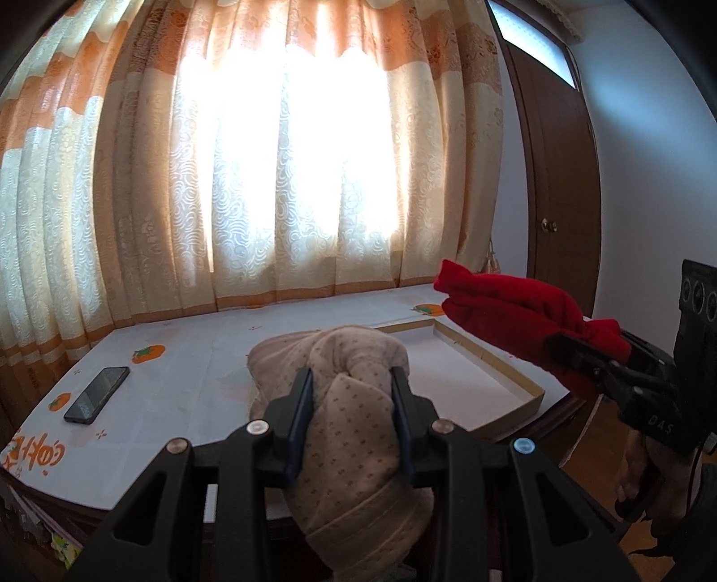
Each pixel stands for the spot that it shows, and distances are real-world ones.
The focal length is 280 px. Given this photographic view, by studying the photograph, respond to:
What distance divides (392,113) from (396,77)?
12.7 cm

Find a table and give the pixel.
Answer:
[188,358]

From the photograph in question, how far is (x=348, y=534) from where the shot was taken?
55 millimetres

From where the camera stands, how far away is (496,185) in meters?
0.695

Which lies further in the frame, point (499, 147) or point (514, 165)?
point (514, 165)

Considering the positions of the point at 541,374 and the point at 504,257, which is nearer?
the point at 541,374

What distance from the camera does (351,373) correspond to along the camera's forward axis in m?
0.096

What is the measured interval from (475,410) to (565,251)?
115.6 cm

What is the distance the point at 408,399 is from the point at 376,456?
0.023 metres

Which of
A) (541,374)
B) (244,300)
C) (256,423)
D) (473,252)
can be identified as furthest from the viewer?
(473,252)

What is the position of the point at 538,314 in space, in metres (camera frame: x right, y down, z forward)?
(0.114, 0.006, 0.139)

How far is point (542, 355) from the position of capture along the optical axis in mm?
135

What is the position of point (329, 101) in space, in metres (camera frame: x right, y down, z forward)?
(-0.050, -0.484, 0.519)

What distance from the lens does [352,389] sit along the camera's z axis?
0.280 feet

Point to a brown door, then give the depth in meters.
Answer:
[560,202], 0.871 meters

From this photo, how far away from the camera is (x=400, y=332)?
1.384ft

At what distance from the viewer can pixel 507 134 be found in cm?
71.9

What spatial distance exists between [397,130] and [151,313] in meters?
0.781

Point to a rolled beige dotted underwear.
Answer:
[354,430]

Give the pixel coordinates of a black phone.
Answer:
[97, 394]

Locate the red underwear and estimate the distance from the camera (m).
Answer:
[516, 309], 0.149 m

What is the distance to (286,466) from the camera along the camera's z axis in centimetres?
6.2

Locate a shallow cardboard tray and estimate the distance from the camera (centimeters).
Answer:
(484,385), 29.1 centimeters
